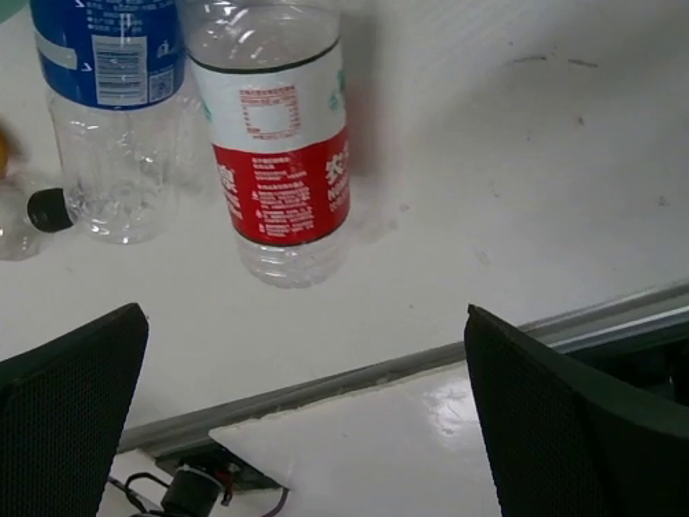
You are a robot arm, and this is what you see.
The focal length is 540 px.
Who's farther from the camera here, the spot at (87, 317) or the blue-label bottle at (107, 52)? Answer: the spot at (87, 317)
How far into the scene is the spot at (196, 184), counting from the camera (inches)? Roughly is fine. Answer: 13 in
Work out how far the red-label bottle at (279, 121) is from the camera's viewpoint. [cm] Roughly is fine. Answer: 21 cm
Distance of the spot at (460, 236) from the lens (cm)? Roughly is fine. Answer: 30 cm
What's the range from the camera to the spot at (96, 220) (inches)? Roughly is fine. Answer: 12 in
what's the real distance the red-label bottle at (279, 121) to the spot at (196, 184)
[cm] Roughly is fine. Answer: 15 cm
